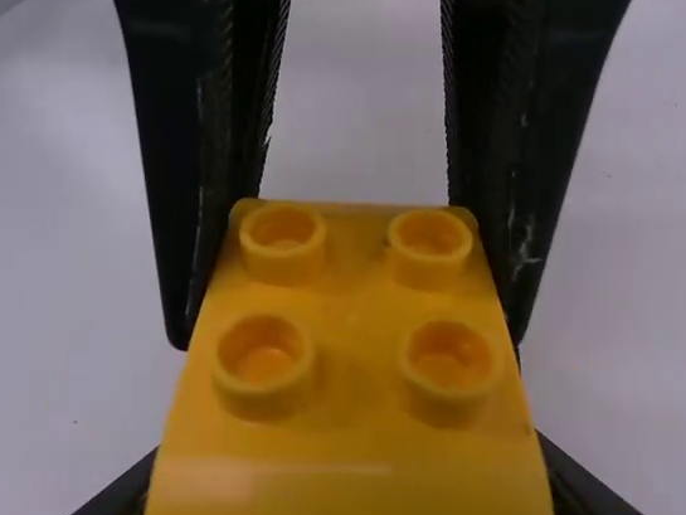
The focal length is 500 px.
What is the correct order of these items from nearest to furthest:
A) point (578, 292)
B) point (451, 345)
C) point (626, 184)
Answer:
point (451, 345)
point (578, 292)
point (626, 184)

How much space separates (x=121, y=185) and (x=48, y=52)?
14.6cm

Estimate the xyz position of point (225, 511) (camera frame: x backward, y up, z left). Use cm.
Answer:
(-4.5, -2.4, 1.1)

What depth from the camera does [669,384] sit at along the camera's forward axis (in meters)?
0.112

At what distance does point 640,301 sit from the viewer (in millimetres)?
129

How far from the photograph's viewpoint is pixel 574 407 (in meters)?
0.109

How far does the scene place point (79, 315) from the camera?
0.446 feet

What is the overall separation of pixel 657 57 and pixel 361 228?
0.239m

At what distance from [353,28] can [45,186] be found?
6.99 inches

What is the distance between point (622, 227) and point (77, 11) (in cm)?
33.1

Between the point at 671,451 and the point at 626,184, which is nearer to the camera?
the point at 671,451

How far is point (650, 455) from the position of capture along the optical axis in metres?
0.100

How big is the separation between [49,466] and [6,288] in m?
0.063

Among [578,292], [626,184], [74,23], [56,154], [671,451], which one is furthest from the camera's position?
[74,23]

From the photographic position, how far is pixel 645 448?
101mm

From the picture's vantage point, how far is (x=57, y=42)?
0.279 meters

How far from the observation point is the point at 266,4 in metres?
0.095

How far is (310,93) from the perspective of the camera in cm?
22.1

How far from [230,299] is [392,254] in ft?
0.068

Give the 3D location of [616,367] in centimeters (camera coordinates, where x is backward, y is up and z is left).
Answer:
(-11.6, -2.6, -6.6)

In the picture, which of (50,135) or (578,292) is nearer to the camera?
(578,292)

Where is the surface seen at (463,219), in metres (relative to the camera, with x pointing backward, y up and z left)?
(-0.069, 0.005, -0.017)

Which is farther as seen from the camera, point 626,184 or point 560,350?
point 626,184
